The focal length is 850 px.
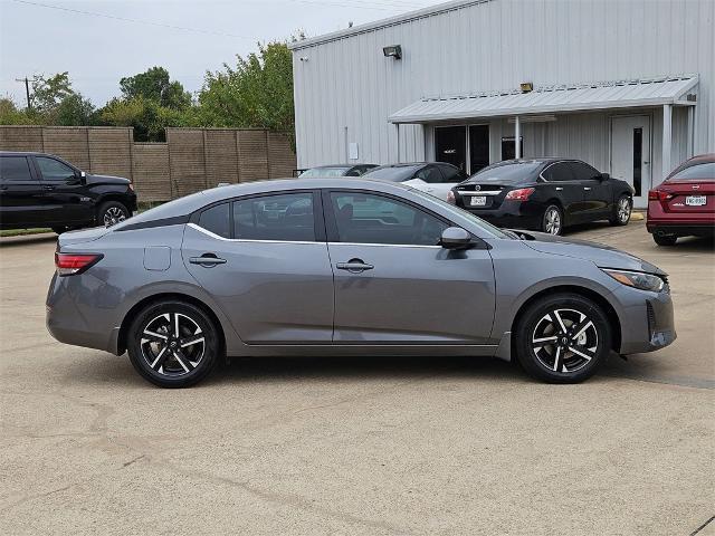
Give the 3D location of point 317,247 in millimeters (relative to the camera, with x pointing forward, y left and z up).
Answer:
(6191, 289, 151)

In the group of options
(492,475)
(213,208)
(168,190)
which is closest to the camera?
(492,475)

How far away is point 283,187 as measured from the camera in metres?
6.38

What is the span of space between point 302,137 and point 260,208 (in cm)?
2443

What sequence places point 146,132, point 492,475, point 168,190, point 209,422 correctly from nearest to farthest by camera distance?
point 492,475 < point 209,422 < point 168,190 < point 146,132

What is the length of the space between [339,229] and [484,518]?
2857 millimetres

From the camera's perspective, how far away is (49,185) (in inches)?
688

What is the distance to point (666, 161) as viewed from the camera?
19188 millimetres

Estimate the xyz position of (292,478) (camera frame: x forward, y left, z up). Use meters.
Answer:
(4.43, 0.34, -1.10)

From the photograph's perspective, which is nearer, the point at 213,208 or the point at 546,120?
the point at 213,208

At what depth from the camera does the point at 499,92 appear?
2423 cm

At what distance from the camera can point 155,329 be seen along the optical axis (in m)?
6.21

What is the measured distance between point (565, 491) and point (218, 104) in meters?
43.1

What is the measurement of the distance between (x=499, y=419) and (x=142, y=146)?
26858mm

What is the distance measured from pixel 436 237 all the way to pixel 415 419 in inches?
57.9

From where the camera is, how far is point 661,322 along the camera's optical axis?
621 centimetres

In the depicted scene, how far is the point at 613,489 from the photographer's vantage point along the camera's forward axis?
4.19 m

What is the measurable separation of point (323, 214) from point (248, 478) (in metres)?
2.40

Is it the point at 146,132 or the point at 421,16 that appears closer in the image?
the point at 421,16

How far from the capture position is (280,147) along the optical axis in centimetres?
3534

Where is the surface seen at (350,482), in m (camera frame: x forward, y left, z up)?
(4.36, 0.04, -1.10)

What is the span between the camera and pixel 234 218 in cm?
635

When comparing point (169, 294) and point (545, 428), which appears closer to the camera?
point (545, 428)
